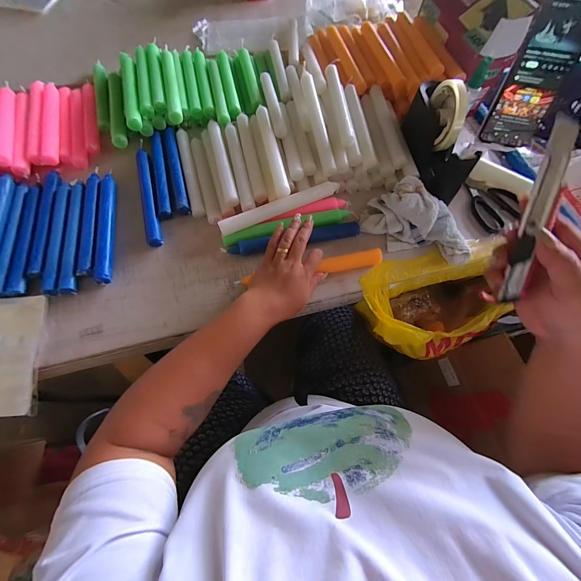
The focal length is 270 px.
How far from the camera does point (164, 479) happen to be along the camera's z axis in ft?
0.81

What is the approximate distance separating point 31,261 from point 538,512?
0.61 m

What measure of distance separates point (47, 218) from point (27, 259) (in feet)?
0.24

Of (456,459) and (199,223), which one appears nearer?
(456,459)

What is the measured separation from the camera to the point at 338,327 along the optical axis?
0.58 meters

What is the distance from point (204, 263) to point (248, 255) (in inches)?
2.72

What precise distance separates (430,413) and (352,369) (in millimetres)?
281

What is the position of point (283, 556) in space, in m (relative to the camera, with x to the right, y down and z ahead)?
(-0.005, 0.168, 0.172)

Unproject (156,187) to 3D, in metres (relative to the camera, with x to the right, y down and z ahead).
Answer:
(-0.223, -0.172, 0.455)

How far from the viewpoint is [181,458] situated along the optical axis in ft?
1.46

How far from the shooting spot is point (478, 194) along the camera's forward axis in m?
0.48

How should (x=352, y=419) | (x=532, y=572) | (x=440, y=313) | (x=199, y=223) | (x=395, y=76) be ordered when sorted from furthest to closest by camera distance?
(x=440, y=313) > (x=395, y=76) > (x=199, y=223) > (x=352, y=419) > (x=532, y=572)

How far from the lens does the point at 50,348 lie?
37.3cm

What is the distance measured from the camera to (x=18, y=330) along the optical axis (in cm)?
36.9

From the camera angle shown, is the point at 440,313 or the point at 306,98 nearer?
the point at 306,98

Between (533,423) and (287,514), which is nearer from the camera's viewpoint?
(287,514)

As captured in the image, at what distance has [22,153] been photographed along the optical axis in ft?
1.48

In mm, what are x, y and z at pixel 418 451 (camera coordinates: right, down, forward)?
(106, 134, 228)

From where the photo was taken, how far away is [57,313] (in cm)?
38.4

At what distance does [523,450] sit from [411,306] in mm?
256

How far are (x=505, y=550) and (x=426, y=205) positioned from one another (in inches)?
14.72

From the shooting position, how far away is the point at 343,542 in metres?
0.17

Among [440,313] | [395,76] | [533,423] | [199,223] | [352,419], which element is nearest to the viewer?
[352,419]
